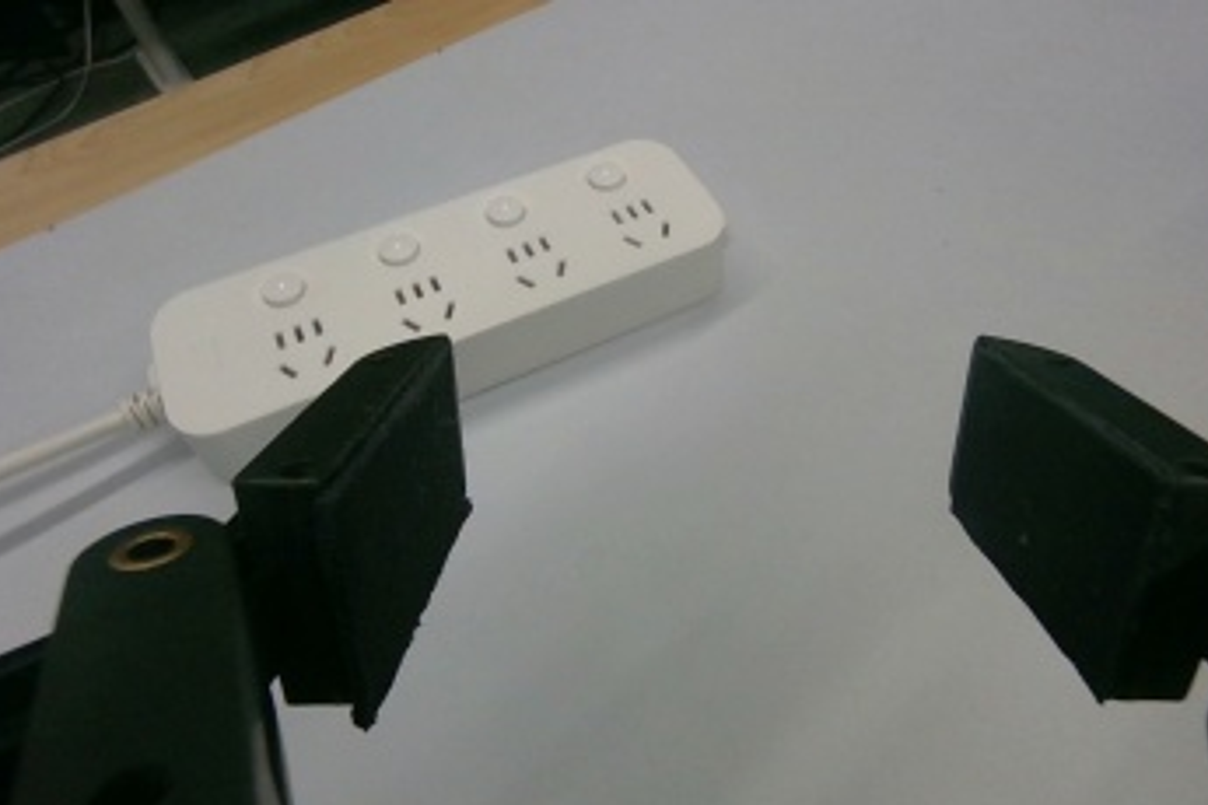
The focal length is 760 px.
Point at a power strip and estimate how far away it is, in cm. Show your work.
Pixel: (551, 260)
Edge pixels: (161, 397), (719, 211)
Size in pixels = √((719 - 161)² + (397 - 211)²) = 588 px
True size ≈ 20.2 cm
Depth = focal length × true size / size in pixels = 760 × 20.2 / 588 = 26.1 cm
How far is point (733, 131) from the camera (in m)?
0.366
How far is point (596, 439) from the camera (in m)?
0.272
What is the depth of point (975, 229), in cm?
32.8
